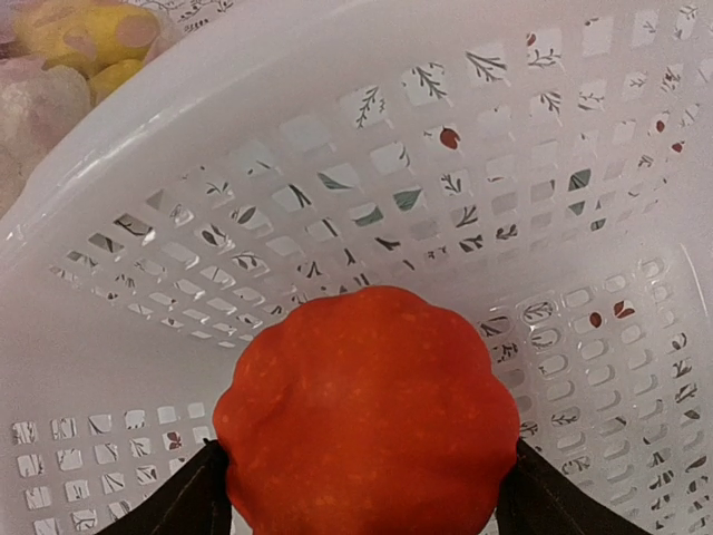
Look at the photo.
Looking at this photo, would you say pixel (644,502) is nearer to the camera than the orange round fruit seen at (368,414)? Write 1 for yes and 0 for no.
0
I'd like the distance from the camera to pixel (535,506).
66 mm
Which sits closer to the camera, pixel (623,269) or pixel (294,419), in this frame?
Pixel (294,419)
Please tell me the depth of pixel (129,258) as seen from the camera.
78 mm
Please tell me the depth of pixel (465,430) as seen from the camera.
72 mm
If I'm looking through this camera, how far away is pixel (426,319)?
85 mm
